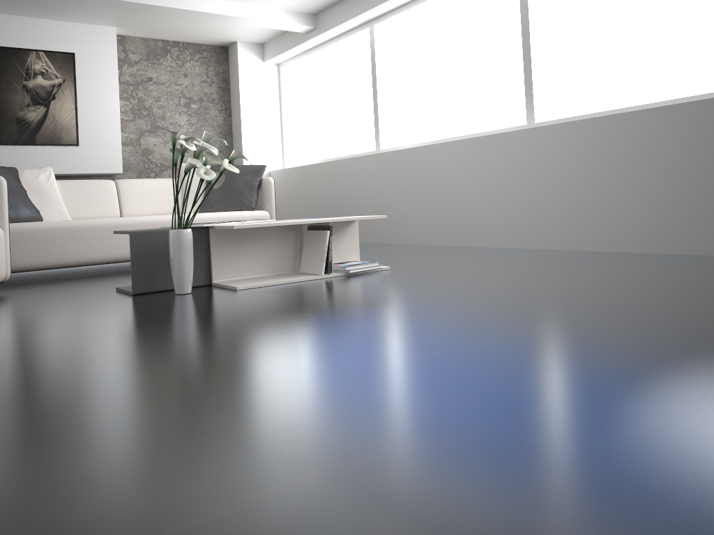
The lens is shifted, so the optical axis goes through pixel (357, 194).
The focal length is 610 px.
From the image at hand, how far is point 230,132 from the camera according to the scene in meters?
7.85

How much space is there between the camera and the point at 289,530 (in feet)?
2.42

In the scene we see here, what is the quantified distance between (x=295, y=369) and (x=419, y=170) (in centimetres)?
407

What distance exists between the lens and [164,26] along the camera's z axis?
6.91 meters

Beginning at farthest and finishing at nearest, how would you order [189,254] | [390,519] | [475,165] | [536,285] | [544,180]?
[475,165] → [544,180] → [189,254] → [536,285] → [390,519]

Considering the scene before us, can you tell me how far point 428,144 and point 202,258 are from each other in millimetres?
2927

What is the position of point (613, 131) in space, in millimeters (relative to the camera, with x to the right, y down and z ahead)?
(1619, -395, 3867)

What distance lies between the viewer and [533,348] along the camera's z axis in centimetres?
155

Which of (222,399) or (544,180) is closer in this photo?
(222,399)

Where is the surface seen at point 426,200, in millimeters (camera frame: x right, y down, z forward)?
(606, 56, 5361)

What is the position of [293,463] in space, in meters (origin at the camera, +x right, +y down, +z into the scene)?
(-0.10, 0.41, 0.93)

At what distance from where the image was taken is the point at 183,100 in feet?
24.7

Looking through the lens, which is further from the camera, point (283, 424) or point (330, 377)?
point (330, 377)

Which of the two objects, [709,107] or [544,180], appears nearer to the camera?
[709,107]

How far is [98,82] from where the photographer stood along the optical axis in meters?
6.71

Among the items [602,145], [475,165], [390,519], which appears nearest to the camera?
[390,519]

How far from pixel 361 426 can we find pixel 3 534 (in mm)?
542

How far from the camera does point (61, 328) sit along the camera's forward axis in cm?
219

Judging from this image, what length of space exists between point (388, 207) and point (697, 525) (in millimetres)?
5113

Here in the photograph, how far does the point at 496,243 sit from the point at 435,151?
3.28 feet

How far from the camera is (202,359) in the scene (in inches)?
63.6

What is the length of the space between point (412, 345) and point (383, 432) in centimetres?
63

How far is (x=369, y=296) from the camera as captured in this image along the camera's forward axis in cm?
257
